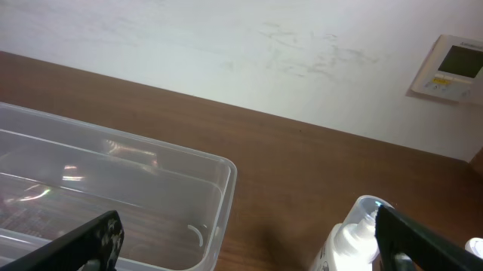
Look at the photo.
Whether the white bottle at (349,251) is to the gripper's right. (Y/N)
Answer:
Y
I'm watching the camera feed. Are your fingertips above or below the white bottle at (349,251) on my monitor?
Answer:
above
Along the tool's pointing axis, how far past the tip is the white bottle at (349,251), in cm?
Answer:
5.3
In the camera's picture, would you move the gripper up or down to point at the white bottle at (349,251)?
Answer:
down
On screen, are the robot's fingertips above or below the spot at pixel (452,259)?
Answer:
above
